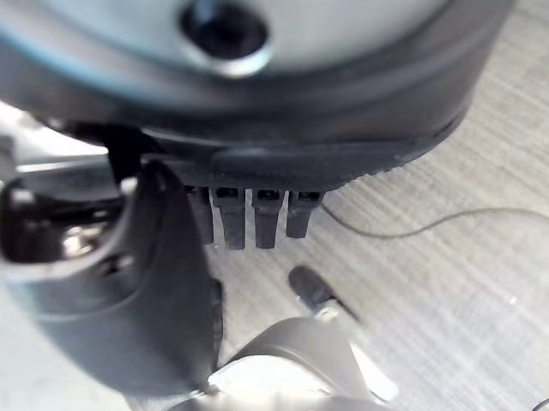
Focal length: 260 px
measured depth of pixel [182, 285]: 65mm
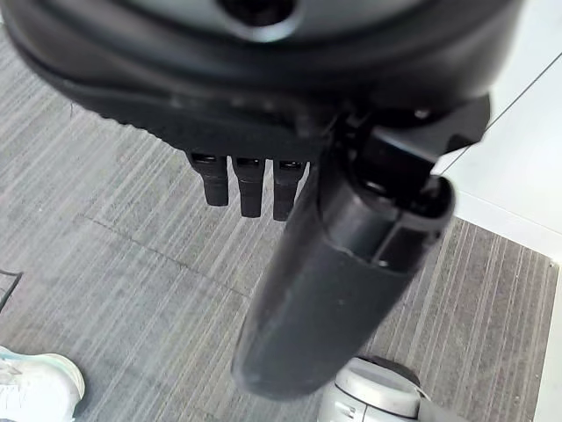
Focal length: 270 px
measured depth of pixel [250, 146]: 73mm
